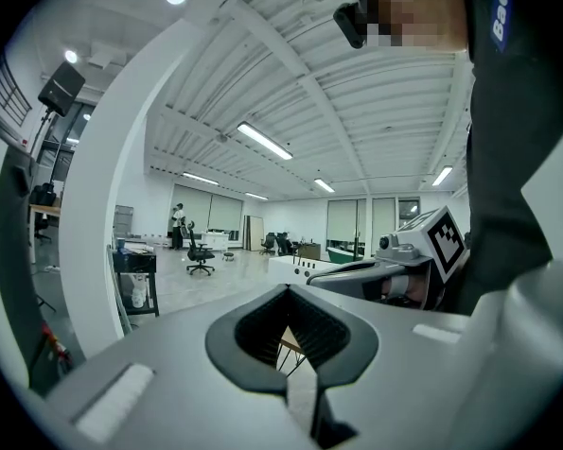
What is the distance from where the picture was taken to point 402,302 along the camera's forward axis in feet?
0.417

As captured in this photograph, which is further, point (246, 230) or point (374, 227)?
point (246, 230)

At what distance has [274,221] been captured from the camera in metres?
5.337

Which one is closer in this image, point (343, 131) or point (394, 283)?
point (394, 283)

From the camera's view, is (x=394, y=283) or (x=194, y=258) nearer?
(x=394, y=283)

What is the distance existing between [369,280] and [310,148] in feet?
10.050

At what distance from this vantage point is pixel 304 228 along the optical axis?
505.6 centimetres

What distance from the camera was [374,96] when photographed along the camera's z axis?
1.181m

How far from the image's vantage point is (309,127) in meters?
2.029

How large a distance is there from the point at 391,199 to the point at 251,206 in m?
4.972

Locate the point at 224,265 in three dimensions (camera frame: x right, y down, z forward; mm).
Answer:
(-1627, 1166, 3897)

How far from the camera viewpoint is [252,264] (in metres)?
4.345

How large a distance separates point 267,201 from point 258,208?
0.418 metres

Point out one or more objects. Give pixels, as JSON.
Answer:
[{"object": "mop handle", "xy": [111, 262]}]

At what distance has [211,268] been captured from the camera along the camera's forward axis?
3.315 meters

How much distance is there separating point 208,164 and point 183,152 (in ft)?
2.642

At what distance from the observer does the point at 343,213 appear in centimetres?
480.2

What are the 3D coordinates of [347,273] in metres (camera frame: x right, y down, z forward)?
(0.075, 0.056, 0.150)
